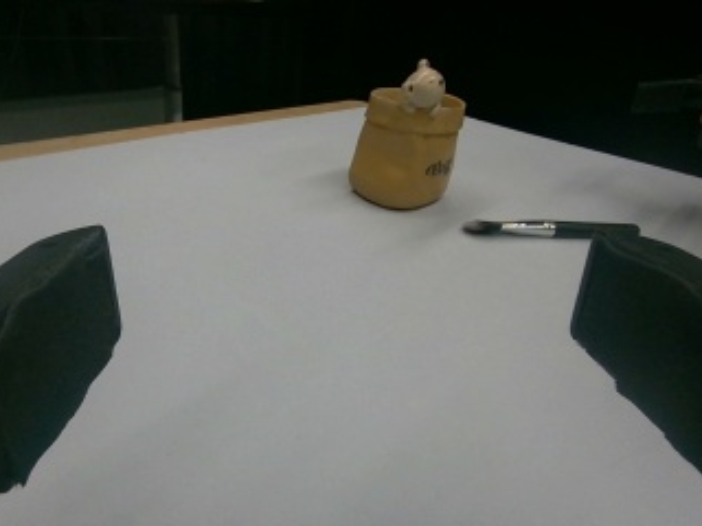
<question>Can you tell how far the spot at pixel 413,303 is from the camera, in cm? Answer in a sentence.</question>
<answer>It's 26.8 cm away.</answer>
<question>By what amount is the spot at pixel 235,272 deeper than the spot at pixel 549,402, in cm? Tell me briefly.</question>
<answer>Around 5.5 cm, I think.</answer>
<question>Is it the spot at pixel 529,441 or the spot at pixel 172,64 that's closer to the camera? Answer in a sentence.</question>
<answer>The spot at pixel 529,441 is nearer.</answer>
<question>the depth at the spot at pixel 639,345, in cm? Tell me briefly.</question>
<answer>Roughly 8.1 cm from the viewpoint.</answer>
